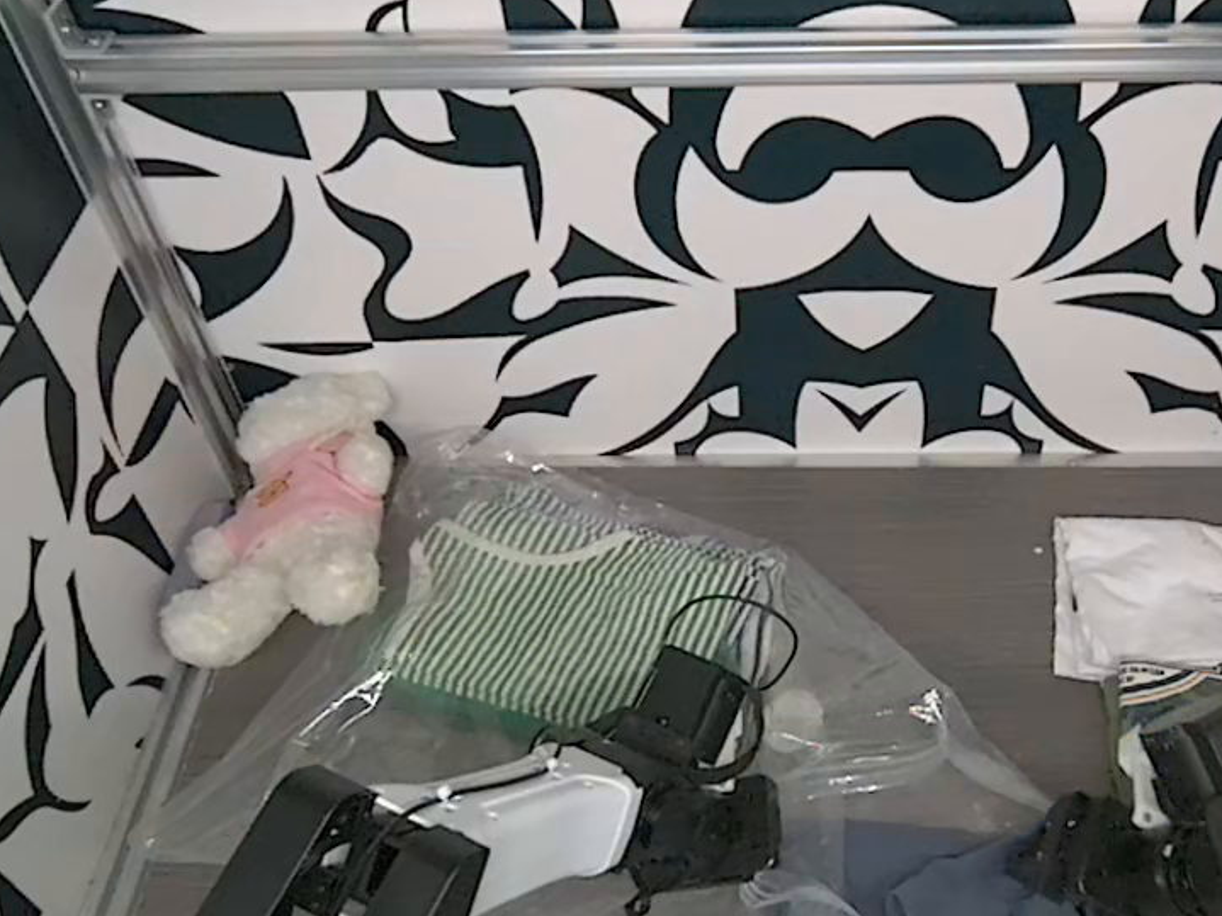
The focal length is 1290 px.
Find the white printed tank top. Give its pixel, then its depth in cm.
(1127, 592), 111.0 cm
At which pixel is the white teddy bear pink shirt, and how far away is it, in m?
(305, 534), 1.044 m
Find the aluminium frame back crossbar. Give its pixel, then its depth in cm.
(877, 55), 97.6 cm
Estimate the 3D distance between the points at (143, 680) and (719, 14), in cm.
71.3
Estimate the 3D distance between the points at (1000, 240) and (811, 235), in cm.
16.0
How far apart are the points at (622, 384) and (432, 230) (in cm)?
21.9
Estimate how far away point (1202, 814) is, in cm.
67.9
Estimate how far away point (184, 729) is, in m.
1.066
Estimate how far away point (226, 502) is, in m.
1.172
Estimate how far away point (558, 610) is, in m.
1.069
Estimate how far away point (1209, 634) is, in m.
1.074
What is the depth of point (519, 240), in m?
1.082
